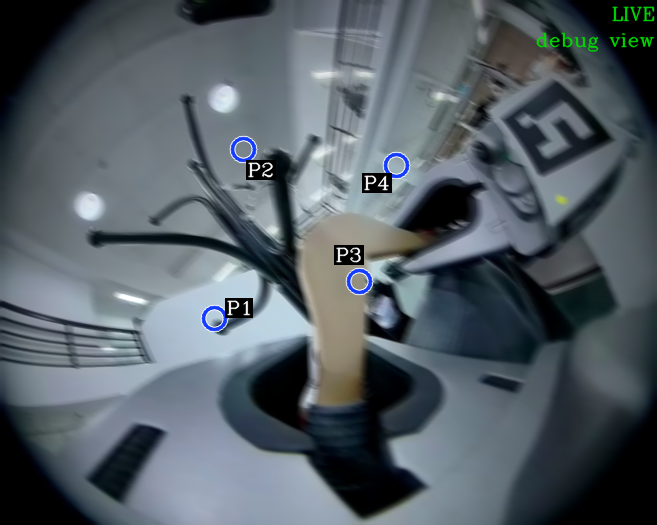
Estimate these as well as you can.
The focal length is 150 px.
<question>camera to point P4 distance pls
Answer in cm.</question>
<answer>267 cm</answer>
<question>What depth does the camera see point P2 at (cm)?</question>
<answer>338 cm</answer>
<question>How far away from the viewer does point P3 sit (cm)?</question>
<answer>10 cm</answer>
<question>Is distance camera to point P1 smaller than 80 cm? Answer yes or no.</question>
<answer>no</answer>
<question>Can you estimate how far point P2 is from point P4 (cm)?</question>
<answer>392 cm</answer>
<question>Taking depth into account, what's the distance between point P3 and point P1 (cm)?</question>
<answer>250 cm</answer>
